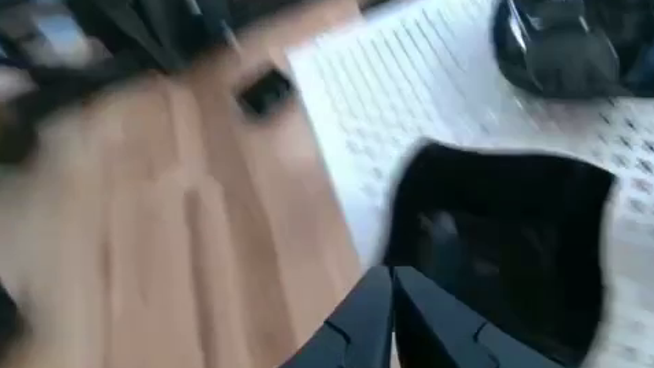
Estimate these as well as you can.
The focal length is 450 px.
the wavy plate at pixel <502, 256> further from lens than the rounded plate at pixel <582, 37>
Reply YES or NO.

NO

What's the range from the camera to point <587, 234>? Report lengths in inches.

about 6.5in

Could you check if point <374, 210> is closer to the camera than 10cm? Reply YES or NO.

NO

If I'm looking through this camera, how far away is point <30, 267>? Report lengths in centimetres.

about 50.6cm

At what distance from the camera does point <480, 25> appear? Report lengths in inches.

about 11.2in

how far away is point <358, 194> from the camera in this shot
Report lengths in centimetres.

about 24.5cm

